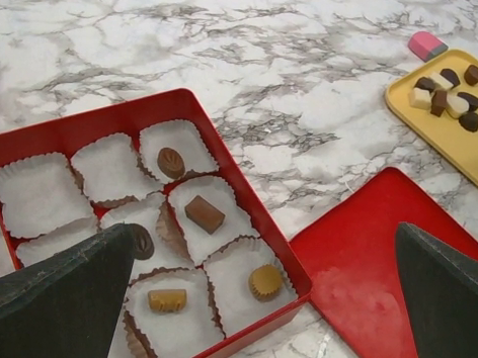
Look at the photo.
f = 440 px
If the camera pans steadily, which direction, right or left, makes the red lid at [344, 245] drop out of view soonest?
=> left
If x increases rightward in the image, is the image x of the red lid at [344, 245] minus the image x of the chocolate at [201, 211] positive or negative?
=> positive
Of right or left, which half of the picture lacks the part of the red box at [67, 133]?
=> right
